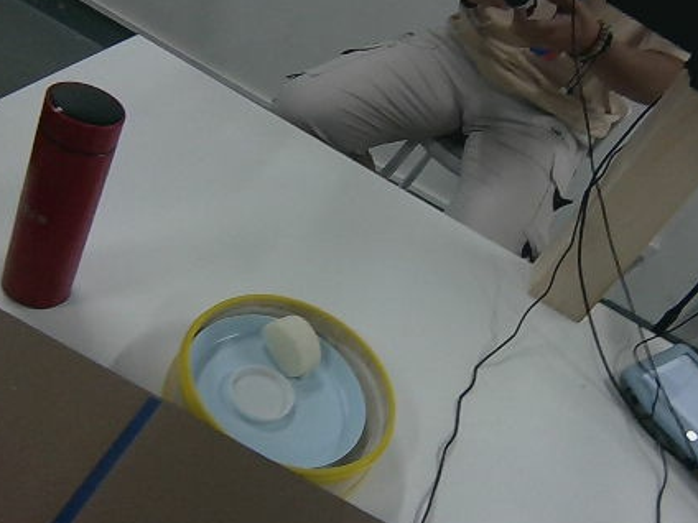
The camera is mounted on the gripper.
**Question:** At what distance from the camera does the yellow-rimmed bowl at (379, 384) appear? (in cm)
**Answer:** It's 78.5 cm away.

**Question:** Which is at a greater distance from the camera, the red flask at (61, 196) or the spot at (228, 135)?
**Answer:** That would be the spot at (228, 135).

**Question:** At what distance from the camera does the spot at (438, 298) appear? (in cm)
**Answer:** The spot at (438, 298) sits about 101.6 cm away.

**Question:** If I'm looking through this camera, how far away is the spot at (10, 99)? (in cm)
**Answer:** Roughly 96.3 cm from the viewpoint.

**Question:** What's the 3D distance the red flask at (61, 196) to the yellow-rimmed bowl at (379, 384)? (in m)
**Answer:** It's about 0.350 m.

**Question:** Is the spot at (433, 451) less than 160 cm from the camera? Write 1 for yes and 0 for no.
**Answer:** 1

